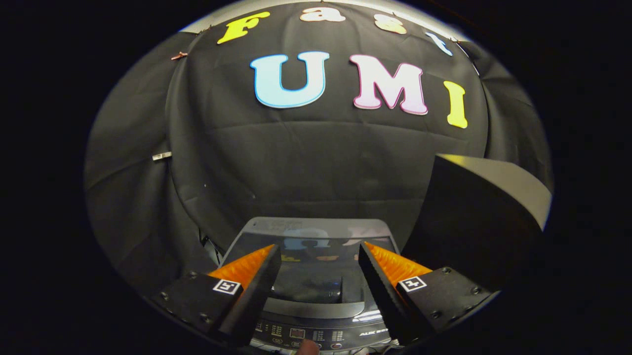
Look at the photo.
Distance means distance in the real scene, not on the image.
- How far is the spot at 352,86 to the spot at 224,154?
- Around 62.8 centimeters.
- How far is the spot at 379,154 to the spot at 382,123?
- Around 15.5 centimeters.
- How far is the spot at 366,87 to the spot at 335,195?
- Around 55.5 centimeters.
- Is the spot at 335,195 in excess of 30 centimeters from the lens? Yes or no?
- Yes.
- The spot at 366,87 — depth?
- Estimated at 51.8 centimeters.
